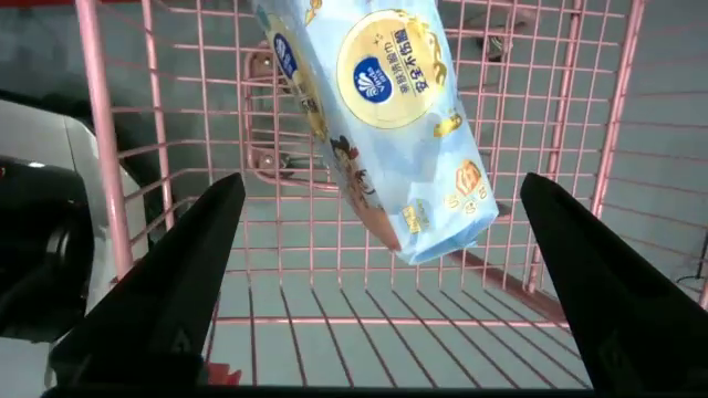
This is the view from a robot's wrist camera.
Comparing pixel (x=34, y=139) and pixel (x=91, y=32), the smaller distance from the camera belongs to pixel (x=91, y=32).
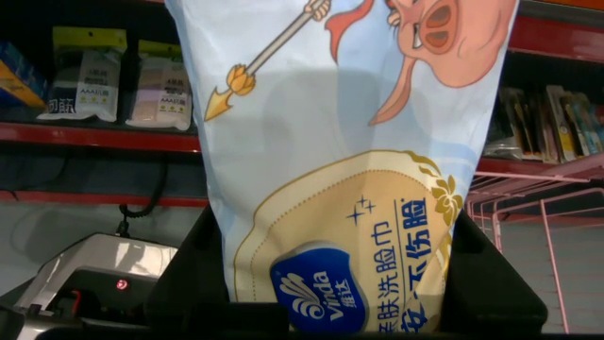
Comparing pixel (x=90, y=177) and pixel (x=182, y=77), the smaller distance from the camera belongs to pixel (x=182, y=77).
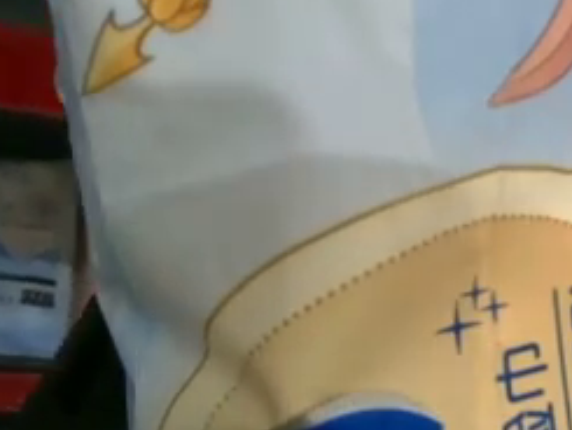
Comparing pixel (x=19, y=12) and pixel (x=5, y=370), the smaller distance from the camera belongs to pixel (x=19, y=12).
